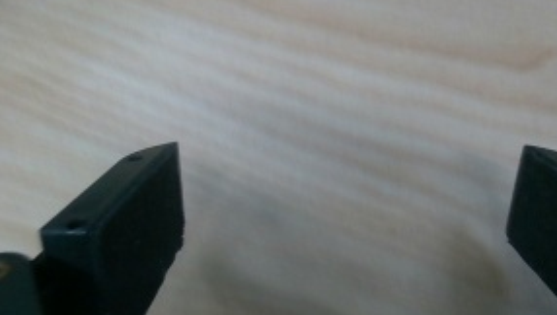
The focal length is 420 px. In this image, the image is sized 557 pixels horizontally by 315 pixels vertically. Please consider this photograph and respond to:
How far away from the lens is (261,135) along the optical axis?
0.418 feet

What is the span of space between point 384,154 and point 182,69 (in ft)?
0.235

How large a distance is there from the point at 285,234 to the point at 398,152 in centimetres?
4.0

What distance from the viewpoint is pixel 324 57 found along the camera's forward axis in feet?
0.455

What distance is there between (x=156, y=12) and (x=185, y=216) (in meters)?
0.079

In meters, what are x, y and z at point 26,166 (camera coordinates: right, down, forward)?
(-0.075, 0.003, 0.130)

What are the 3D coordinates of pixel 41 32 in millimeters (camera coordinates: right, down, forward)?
(-84, -45, 154)

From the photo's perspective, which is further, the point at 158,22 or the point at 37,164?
the point at 158,22

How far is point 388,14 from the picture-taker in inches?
5.71

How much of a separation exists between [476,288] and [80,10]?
0.521 ft

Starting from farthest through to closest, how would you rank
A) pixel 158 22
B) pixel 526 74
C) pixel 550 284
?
pixel 158 22, pixel 526 74, pixel 550 284

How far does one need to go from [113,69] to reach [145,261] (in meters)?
0.086

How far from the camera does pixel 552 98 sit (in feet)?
0.409

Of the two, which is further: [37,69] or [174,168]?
[37,69]

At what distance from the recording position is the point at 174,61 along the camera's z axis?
14.3 centimetres

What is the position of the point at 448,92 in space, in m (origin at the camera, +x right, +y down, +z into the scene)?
(0.053, -0.020, 0.128)

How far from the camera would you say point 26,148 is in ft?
0.435

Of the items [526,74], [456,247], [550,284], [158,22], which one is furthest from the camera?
[158,22]

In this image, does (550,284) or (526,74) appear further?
(526,74)

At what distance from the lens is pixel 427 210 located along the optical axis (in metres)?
0.113

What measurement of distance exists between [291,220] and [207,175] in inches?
1.09

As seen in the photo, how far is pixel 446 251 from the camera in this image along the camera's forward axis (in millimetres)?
107

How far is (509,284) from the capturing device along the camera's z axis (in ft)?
0.336
